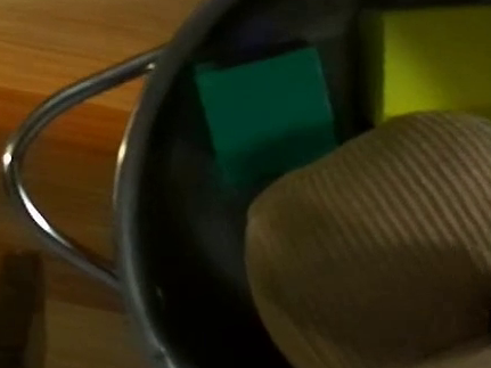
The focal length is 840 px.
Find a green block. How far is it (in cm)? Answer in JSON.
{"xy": [267, 107], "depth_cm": 19.7}
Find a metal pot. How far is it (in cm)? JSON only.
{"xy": [134, 182], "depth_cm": 18.0}
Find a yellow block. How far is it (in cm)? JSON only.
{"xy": [447, 56], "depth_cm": 19.6}
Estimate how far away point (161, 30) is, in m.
0.249
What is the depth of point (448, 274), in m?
0.167
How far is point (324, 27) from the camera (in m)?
0.212
